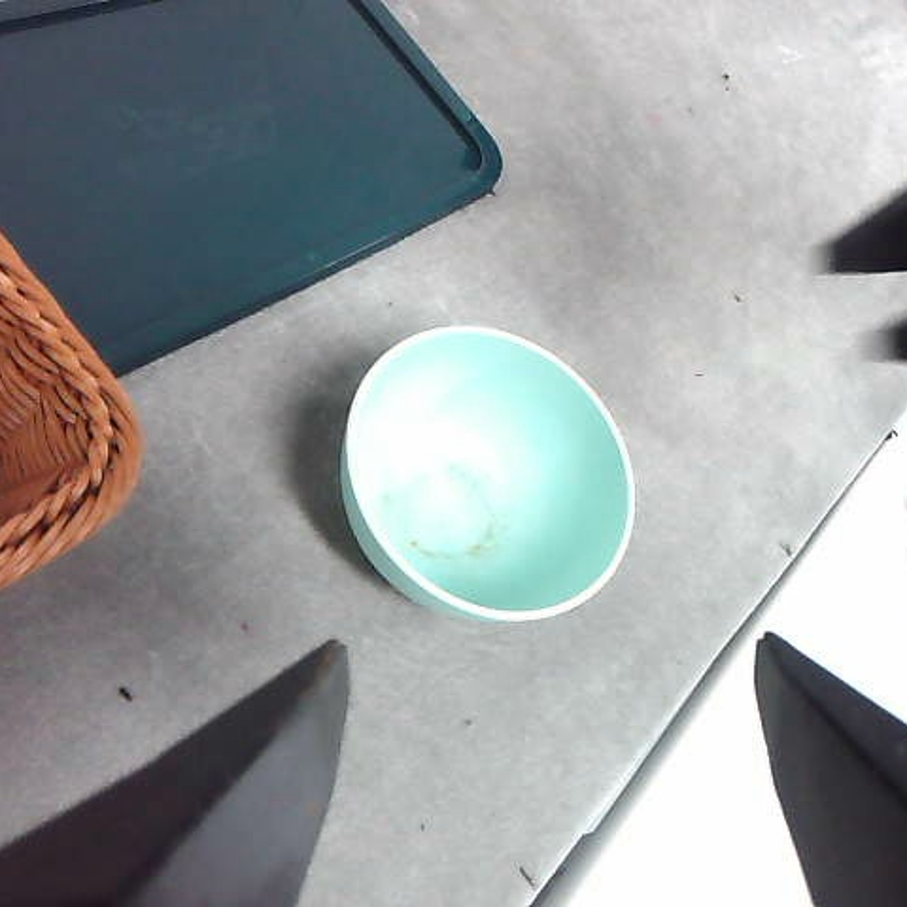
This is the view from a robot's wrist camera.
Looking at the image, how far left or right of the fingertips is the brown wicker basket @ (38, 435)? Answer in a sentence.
It comes to 15.9 cm left.
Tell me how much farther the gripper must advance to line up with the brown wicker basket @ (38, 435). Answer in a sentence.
That'd be 14.4 cm.
